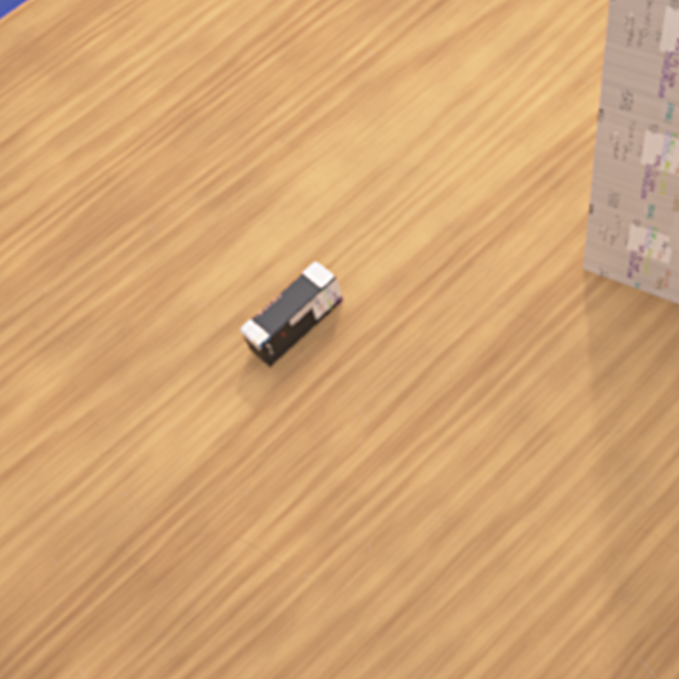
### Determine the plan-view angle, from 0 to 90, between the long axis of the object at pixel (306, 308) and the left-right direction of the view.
approx. 44 deg

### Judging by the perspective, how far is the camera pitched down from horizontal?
approx. 58 deg

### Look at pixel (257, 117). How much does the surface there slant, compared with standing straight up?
approx. 90 deg

